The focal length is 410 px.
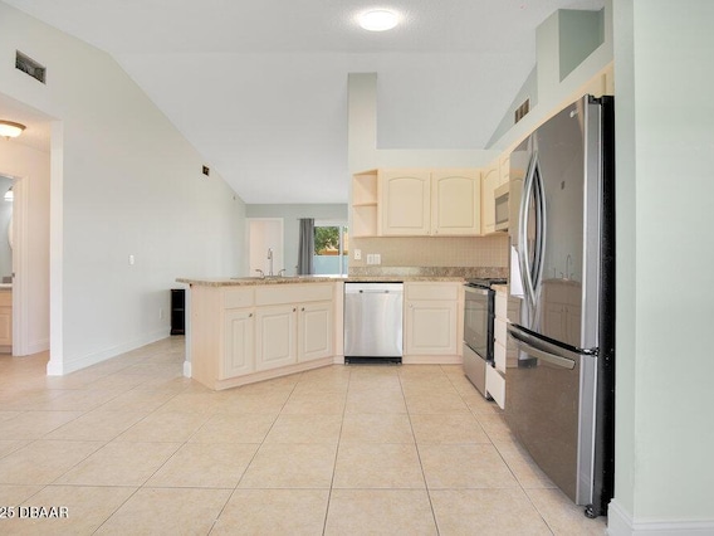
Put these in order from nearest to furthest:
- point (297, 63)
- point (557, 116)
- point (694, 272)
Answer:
point (694, 272) → point (557, 116) → point (297, 63)

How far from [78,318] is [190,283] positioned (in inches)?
55.1

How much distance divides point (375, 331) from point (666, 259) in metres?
2.83

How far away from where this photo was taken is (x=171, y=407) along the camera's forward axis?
9.31 ft

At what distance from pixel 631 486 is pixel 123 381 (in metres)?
3.57

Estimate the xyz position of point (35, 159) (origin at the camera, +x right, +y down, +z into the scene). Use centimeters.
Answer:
(-351, -119, 458)

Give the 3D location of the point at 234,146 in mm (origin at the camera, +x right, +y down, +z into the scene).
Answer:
(-1945, -1931, 6569)

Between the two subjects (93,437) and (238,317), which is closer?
(93,437)

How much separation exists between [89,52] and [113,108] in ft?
1.87

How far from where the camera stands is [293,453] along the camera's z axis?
6.93ft

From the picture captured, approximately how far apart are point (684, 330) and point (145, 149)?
5.50 meters

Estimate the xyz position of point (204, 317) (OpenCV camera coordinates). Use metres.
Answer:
(-1.22, 0.40, 3.30)

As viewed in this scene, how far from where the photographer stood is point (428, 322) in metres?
3.95

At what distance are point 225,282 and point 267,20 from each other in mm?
2183

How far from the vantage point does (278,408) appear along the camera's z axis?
2.79 metres

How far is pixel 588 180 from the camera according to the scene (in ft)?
4.96

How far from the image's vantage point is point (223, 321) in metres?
3.10

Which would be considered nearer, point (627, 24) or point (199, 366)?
point (627, 24)

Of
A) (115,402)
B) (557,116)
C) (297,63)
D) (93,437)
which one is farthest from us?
(297,63)

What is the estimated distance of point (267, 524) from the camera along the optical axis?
1536 millimetres

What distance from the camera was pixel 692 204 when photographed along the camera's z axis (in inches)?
53.3

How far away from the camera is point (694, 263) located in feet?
4.44

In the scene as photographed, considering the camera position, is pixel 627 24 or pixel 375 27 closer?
pixel 627 24
